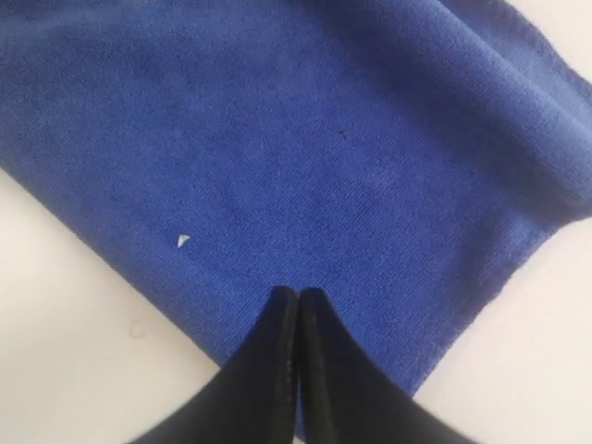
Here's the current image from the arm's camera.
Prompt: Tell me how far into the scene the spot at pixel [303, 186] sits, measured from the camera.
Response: Approximately 17.6 centimetres

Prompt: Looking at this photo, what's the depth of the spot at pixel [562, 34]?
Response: Approximately 17.4 centimetres

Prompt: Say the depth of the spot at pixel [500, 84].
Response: Approximately 16.1 centimetres

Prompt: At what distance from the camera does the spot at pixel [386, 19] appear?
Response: Approximately 16.4 centimetres

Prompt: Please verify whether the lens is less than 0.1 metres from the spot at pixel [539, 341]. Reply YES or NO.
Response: NO

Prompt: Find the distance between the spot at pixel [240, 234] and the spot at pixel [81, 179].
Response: Approximately 6.5 centimetres

